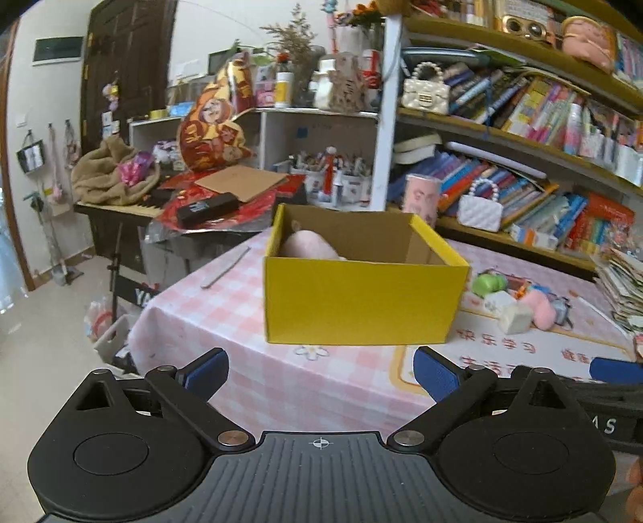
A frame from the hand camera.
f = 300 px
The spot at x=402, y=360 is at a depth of 14 in.
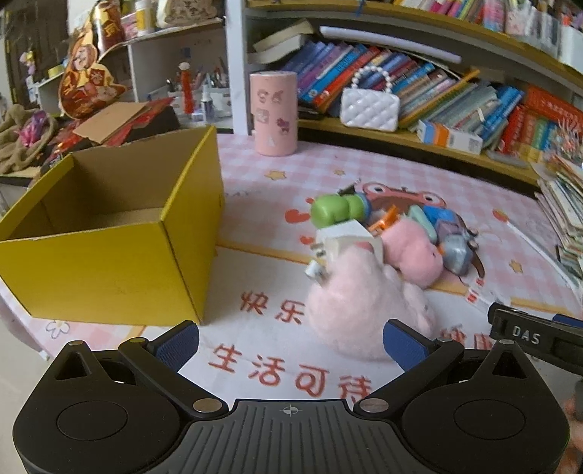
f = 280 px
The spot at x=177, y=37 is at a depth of 31 in.
